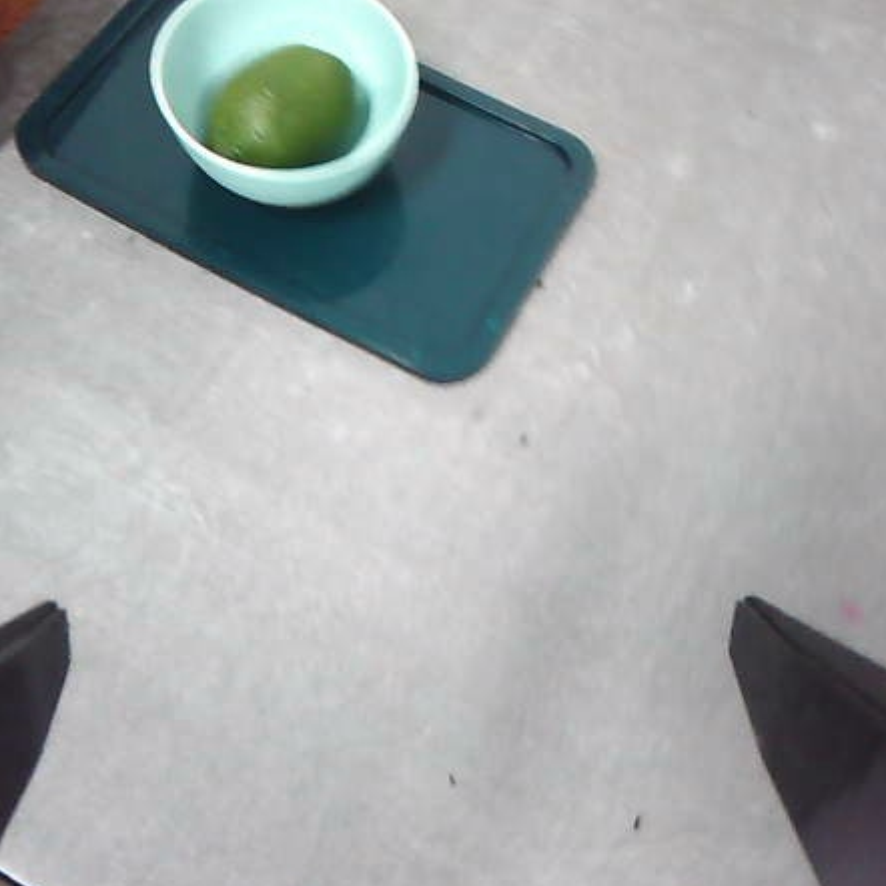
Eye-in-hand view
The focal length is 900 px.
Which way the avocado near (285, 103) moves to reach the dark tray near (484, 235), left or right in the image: right.
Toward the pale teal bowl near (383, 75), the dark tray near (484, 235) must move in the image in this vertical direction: up.
